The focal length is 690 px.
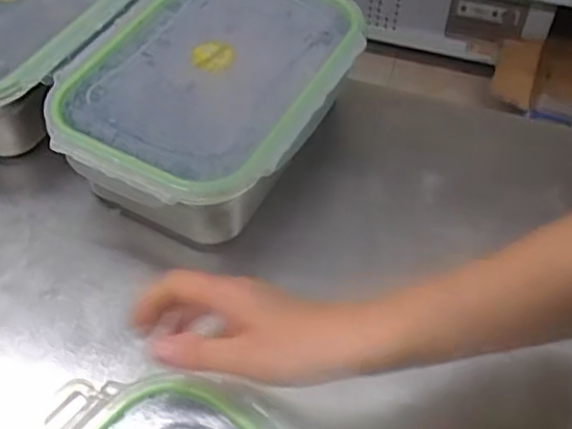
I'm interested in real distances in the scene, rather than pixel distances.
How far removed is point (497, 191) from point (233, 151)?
0.248 m

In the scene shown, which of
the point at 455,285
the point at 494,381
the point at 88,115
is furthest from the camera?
the point at 88,115

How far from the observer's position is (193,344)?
39.9 centimetres

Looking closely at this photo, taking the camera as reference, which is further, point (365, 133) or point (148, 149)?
point (365, 133)

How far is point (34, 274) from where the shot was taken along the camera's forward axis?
2.010 feet

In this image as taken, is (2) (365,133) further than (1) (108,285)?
Yes

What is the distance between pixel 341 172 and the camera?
0.665 m

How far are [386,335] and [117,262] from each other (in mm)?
303

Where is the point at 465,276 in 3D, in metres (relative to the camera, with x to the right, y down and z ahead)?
(0.100, 0.035, 0.388)

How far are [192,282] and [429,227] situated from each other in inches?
10.65

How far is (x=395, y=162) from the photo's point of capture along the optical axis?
26.33 inches

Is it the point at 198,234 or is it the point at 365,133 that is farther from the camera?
the point at 365,133

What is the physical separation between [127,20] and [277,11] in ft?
0.474

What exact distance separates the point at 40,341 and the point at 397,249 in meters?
0.306

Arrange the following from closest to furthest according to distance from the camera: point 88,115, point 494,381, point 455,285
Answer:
point 455,285 < point 494,381 < point 88,115

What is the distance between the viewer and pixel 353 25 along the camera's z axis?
667 millimetres

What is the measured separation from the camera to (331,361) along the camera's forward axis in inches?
15.60

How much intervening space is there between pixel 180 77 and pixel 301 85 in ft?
0.353

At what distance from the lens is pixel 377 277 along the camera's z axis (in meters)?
0.609

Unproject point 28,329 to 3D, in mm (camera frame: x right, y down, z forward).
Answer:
(-204, 91, 553)

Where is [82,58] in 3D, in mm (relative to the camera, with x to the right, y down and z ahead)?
(-186, -143, 634)

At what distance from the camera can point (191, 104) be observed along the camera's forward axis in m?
0.583

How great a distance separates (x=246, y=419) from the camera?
0.413 m
